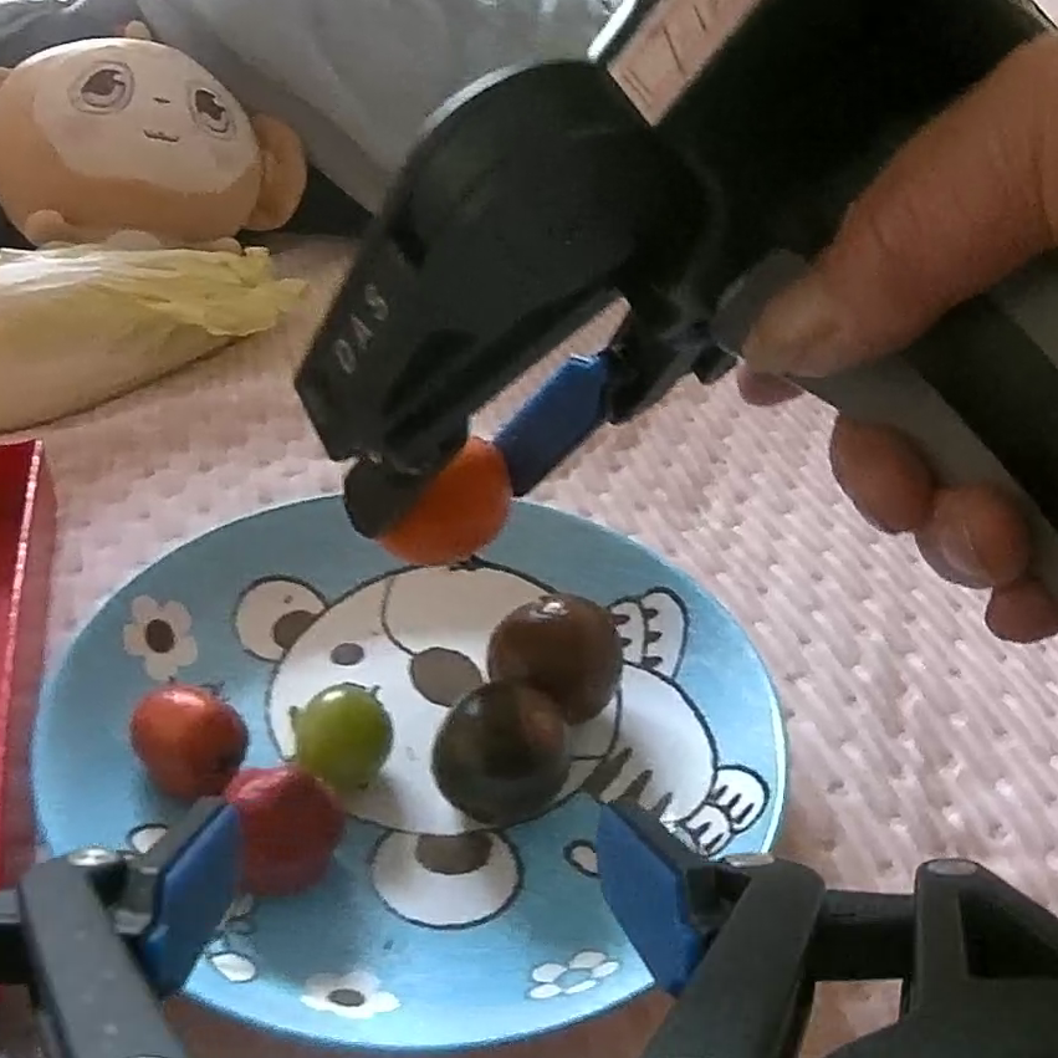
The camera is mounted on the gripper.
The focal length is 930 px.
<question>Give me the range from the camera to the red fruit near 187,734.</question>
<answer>23.4 cm</answer>
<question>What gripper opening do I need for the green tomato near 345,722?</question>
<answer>2.6 cm</answer>
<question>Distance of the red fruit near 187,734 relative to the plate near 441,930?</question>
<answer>8.2 cm</answer>
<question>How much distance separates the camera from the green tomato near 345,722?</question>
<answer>24.3 cm</answer>
